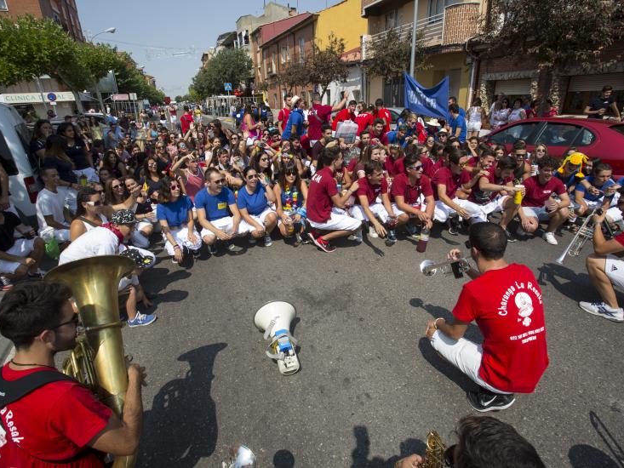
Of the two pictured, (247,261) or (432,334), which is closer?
(432,334)

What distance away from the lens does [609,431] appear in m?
2.51

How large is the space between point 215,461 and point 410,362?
185 cm

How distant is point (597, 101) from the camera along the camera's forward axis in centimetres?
1010

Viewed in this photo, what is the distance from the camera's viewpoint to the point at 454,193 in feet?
20.3

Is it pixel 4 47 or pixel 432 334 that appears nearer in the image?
pixel 432 334

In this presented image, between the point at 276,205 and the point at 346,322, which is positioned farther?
the point at 276,205

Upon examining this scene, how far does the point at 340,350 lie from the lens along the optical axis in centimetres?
337

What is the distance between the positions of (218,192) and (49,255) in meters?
2.77

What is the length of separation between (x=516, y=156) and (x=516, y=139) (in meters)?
1.58

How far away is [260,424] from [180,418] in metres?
0.65

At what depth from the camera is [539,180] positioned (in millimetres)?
5935

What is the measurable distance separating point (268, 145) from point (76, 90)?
1684cm

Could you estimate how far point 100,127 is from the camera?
60.5 ft

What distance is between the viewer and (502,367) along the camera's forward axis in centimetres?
247

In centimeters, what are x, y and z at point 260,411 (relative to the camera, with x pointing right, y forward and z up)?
(-42, 272, -144)

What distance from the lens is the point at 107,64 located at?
25.7 m

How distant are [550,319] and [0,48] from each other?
19221 mm

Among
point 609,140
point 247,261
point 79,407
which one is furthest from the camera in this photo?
point 609,140

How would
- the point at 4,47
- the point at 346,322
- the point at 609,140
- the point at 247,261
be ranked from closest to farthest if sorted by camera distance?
the point at 346,322
the point at 247,261
the point at 609,140
the point at 4,47

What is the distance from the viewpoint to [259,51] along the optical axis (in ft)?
165

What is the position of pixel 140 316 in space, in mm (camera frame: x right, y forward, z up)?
(-2030, 3926, -973)

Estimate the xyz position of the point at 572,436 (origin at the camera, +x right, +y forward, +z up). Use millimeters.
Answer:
(1880, 2483, -1468)
